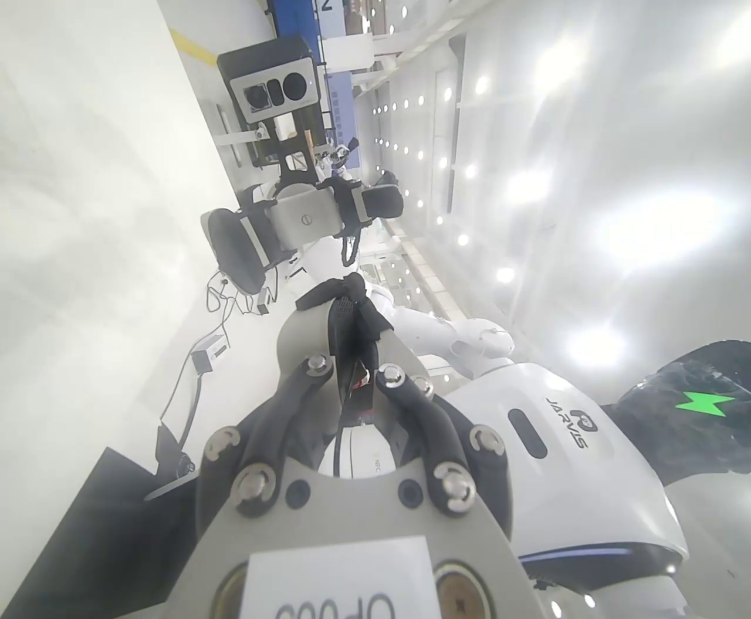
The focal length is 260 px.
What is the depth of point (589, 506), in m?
0.32
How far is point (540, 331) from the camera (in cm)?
402.2
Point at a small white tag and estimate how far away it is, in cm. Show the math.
Position in the image: (384, 579)
Edges: (246, 577), (433, 577)
Apparent size = 433 − 246 = 187 px
Actual size ≈ 3.3 cm
Depth = focal length × actual size / apparent size = 260 × 3.3 / 187 = 4.6 cm
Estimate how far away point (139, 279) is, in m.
0.34
